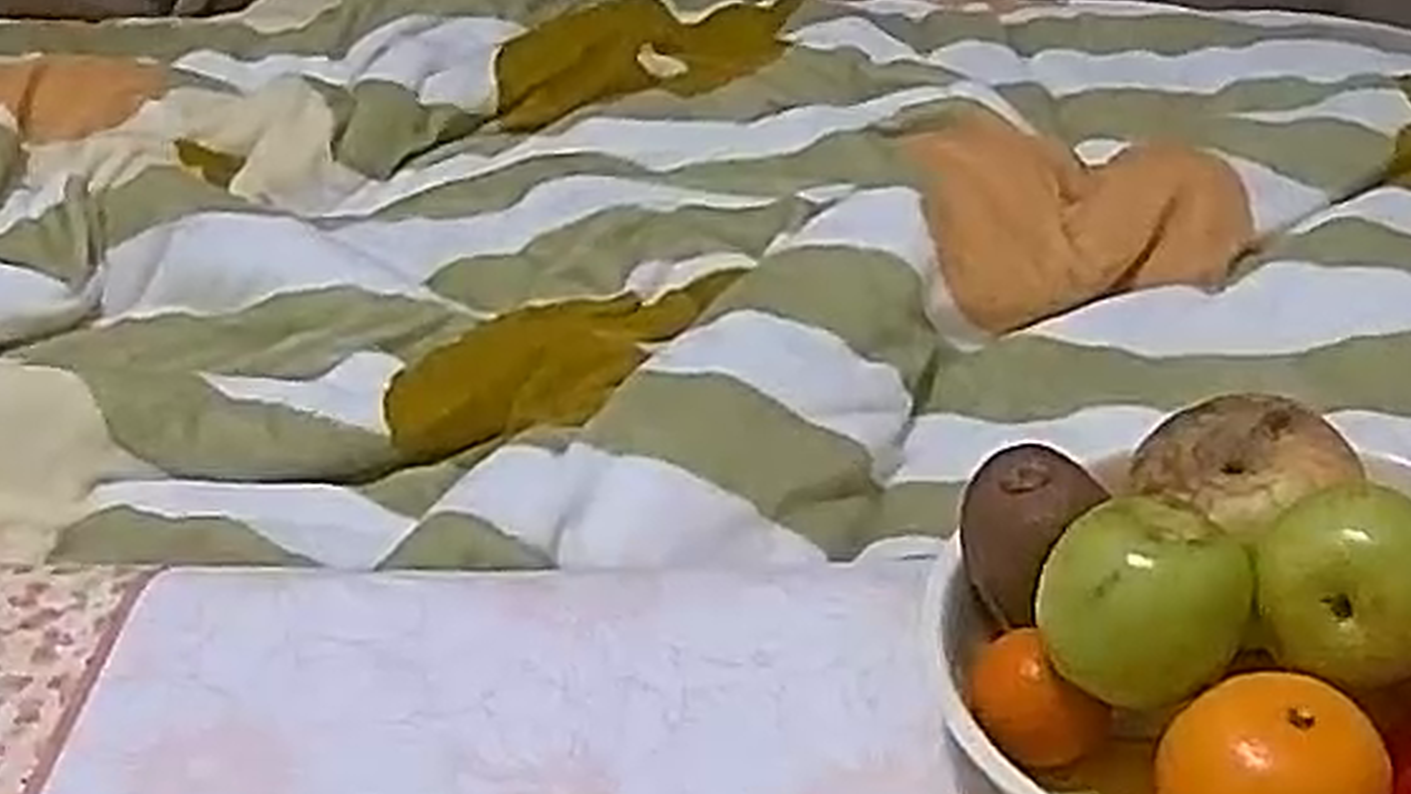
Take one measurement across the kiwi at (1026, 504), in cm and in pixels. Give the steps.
Actual size ~ 4.4 cm
Endpoints: (973, 593), (1058, 453)
Apparent size = sqrt((1058 - 973)**2 + (593 - 453)**2) = 164 px
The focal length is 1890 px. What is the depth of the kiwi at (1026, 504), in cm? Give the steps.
Depth = focal length * actual size / apparent size = 1890 * 4.4 / 164 = 50.7 cm
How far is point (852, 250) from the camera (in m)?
1.030
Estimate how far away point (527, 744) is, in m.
0.511
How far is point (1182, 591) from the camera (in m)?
0.449
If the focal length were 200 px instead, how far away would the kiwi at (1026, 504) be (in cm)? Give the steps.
Depth = focal length * actual size / apparent size = 200 * 4.4 / 164 = 5.4 cm
